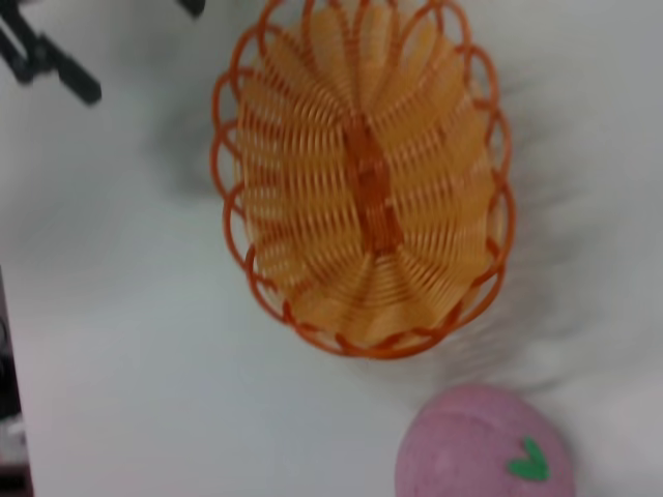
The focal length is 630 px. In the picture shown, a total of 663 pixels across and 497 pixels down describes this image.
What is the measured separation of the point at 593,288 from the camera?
259mm

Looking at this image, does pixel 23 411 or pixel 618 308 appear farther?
pixel 23 411

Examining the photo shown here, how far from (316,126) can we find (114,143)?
113 millimetres

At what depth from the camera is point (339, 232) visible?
279 millimetres

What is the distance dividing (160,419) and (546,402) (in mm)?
165

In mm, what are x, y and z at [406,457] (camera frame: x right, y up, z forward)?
(25, -76, 231)

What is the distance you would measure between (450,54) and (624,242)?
10.7 centimetres

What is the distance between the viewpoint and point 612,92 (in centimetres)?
28.3

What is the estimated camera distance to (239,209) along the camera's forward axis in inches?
10.37

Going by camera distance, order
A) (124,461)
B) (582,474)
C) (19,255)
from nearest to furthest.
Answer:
(582,474), (124,461), (19,255)

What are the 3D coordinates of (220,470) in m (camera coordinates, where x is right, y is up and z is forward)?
(-0.050, -0.094, 0.268)

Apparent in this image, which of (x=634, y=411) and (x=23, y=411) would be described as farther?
(x=23, y=411)

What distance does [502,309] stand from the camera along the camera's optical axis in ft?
0.865

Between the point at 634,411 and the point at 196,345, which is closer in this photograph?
the point at 634,411

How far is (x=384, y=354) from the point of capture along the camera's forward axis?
0.741ft

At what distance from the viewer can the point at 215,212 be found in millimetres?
307

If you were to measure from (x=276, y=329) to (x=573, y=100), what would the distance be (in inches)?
6.67

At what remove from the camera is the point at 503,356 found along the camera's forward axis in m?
0.258

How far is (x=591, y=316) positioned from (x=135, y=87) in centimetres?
25.6

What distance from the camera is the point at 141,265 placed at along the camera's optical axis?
12.08 inches

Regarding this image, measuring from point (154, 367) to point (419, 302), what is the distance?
0.413ft

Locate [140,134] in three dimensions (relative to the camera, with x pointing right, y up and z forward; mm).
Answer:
(-104, 61, 332)

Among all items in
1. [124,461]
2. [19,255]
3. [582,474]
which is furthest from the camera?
[19,255]
